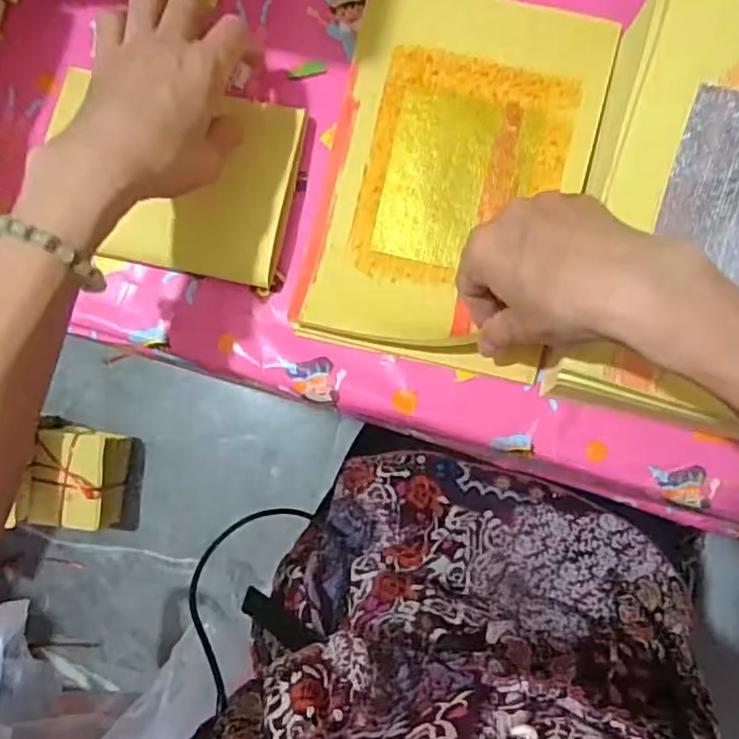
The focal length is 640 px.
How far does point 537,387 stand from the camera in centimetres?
41.8

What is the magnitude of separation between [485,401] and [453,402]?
21mm

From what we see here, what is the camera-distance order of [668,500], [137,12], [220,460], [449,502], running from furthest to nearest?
[220,460], [449,502], [668,500], [137,12]

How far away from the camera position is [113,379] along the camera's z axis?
4.016ft

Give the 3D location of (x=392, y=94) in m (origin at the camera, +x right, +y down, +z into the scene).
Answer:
(0.015, -0.175, 0.433)

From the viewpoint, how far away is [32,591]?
1.213 metres

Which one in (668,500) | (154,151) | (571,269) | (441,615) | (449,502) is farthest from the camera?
(449,502)

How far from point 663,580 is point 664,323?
37.9 centimetres

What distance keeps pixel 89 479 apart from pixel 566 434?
0.913m

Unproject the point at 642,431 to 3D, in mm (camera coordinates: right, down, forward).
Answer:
(177, 41, 410)

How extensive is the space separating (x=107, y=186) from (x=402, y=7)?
0.234 meters

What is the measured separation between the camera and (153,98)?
339 millimetres

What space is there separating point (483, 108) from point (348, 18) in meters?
0.109

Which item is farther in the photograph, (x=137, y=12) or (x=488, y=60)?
(x=488, y=60)

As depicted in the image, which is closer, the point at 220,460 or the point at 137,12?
the point at 137,12

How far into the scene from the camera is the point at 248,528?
47.76 inches

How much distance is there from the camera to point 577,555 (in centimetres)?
56.5

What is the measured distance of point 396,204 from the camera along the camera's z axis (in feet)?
1.398

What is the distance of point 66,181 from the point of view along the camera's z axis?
1.041 ft

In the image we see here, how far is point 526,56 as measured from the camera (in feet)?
1.410

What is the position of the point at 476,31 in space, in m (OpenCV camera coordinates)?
(0.069, -0.213, 0.433)

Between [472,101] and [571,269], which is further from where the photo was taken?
[472,101]

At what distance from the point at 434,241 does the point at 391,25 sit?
0.460ft
